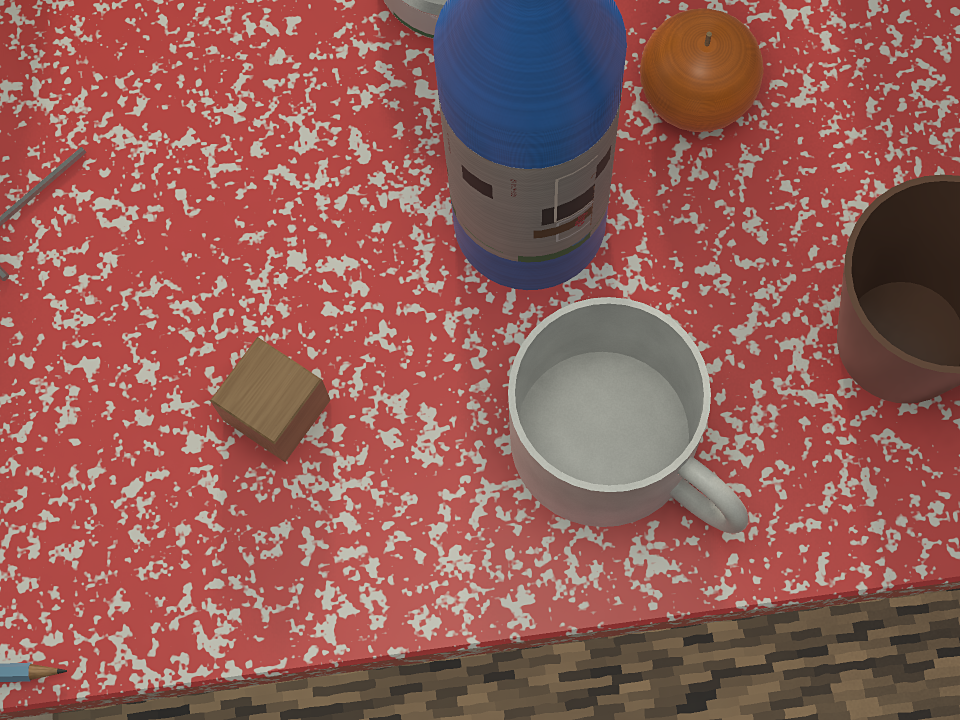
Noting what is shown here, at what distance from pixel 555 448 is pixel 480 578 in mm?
71

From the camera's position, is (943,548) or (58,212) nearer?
(943,548)

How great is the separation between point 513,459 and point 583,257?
10.3 centimetres

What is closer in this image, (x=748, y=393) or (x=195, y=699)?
(x=748, y=393)

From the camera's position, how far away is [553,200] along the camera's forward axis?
72.5 cm

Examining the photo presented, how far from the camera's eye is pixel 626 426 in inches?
31.80

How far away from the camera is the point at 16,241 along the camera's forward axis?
84.8 centimetres

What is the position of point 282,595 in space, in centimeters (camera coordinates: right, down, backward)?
(-9.2, 11.0, -79.3)

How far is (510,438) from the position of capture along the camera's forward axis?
0.79 meters

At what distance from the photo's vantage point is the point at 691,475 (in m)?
0.74

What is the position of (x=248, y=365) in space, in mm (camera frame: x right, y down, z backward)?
(-107, 3, -787)

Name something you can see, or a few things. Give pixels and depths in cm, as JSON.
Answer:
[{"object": "block", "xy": [271, 399], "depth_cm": 78.2}]

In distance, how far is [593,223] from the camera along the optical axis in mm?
785

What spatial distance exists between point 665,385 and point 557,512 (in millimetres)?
81

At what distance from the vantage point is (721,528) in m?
0.76

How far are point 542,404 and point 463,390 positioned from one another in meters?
0.04

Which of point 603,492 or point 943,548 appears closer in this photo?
point 603,492

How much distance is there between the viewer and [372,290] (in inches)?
32.89
